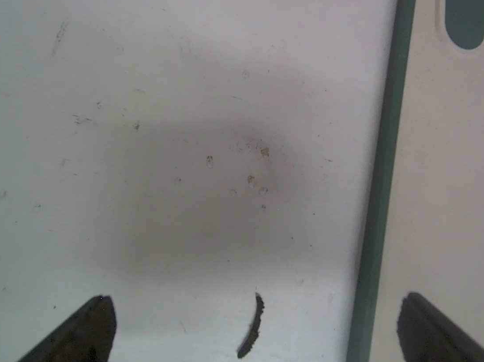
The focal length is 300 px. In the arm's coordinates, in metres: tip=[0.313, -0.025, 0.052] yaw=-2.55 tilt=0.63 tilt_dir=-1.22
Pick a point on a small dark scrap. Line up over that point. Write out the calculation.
Small dark scrap: pixel (256, 328)
Going straight down, the gripper lands at: (244, 270)
Gap right in the image ≈ 0.005 m
Gap up in the image ≈ -0.024 m
Image right, in the arm's axes = (cos(yaw), sin(yaw)) = (cos(-2.55), sin(-2.55)) = (-0.830, -0.558)
Image up, in the arm's axes = (-sin(yaw), cos(yaw)) = (0.558, -0.830)
Move = gap right · image right + gap up · image up = 0.005 · (-0.830, -0.558) + (-0.024) · (0.558, -0.830) = (-0.018, 0.017) m
Goal = tip + move = (0.313, -0.025) + (-0.018, 0.017) = (0.295, -0.008) m
Distance to move = √((-0.018)² + 0.017²) = 0.025 m
Lined up before the move (within 0.02 m)? 0.025 ≥ 0.02, so no
